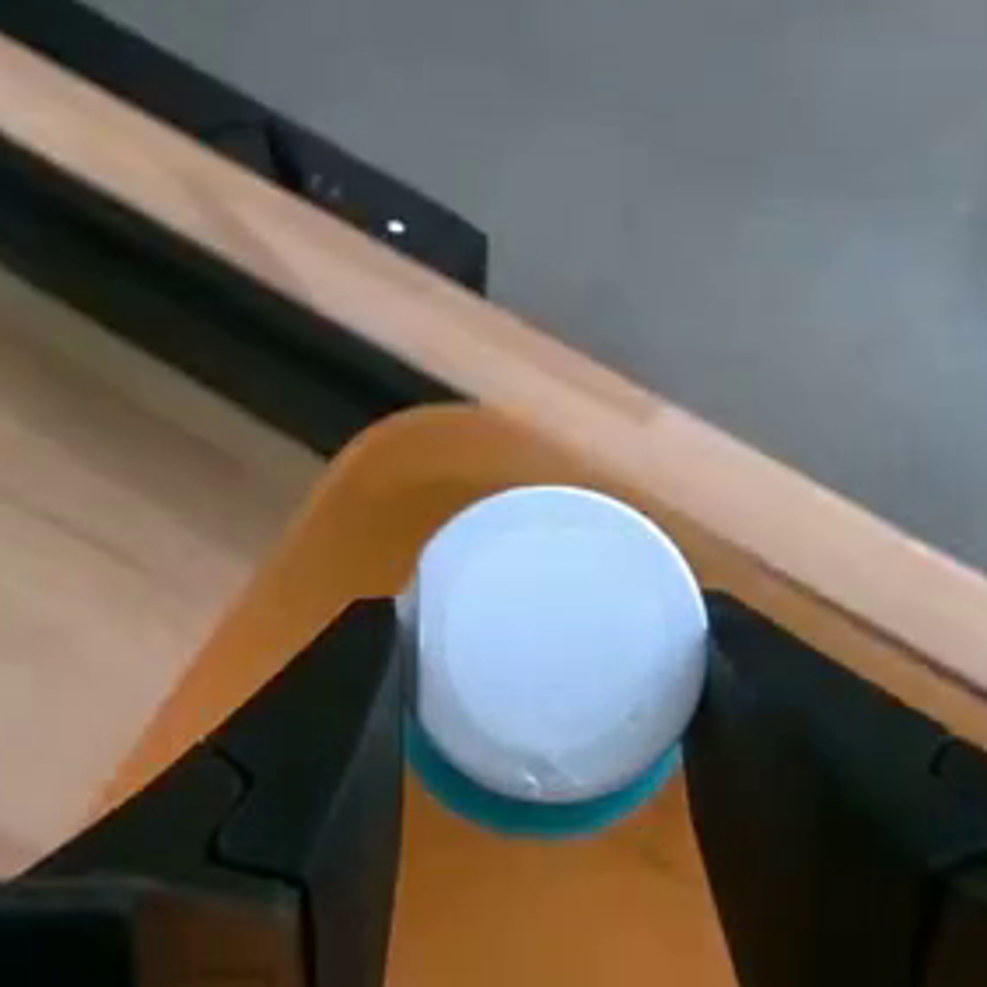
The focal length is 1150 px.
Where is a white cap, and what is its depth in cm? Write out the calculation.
Pixel: (558, 635)
Endpoints: (554, 488), (554, 838)
Apparent size = 838 - 488 = 350 px
True size ≈ 3.1 cm
Distance from the camera = focal length * true size / apparent size = 1150 * 3.1 / 350 = 10.2 cm
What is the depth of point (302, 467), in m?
0.22
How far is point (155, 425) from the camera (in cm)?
22.4
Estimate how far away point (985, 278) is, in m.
1.07
